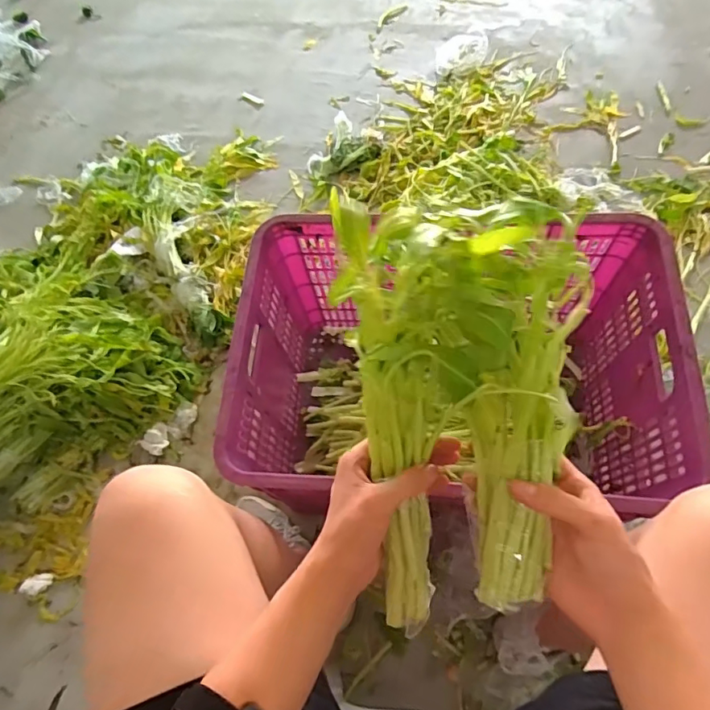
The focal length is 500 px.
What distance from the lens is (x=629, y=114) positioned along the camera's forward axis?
131.0cm

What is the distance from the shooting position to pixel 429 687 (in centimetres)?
83.4

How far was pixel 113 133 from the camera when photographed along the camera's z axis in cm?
144.9

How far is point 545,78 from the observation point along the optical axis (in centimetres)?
138.7

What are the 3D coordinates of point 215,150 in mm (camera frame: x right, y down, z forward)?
(-371, -544, 1331)

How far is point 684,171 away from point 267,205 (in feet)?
3.380

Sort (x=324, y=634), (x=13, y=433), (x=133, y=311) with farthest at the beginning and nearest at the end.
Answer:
(x=133, y=311), (x=13, y=433), (x=324, y=634)

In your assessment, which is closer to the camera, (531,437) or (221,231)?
(531,437)

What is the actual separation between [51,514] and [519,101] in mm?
1511

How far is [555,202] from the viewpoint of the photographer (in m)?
1.191

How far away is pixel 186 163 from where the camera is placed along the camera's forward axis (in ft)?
4.414

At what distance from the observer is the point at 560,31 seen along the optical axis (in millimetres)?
1443

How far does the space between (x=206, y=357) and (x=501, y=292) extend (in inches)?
33.64

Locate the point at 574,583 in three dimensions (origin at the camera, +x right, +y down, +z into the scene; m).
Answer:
(0.164, 0.171, 0.376)

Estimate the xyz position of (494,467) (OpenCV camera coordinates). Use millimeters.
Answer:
(113, 91, 406)

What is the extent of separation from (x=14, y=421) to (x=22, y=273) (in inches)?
17.41

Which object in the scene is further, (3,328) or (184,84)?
(184,84)

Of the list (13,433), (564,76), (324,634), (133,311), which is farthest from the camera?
(564,76)

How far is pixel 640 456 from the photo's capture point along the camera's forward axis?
0.743m

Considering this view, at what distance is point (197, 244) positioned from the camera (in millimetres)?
1210

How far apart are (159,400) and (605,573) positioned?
3.081 ft

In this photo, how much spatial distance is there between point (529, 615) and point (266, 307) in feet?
2.008

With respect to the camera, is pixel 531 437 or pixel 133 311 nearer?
pixel 531 437
